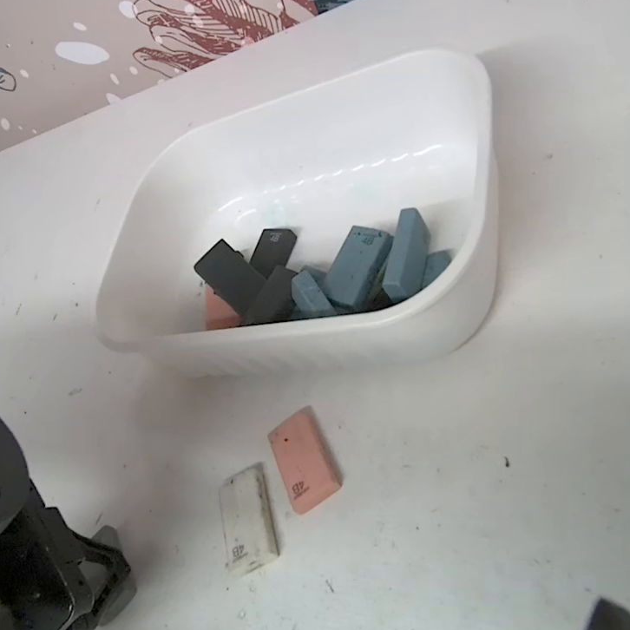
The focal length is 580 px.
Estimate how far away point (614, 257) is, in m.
0.277
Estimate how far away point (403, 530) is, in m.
0.266
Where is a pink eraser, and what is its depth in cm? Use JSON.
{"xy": [311, 475], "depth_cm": 29.3}
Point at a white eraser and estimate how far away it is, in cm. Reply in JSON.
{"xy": [247, 519], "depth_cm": 30.0}
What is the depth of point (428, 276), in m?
0.311
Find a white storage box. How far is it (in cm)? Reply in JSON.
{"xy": [374, 143], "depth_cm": 37.2}
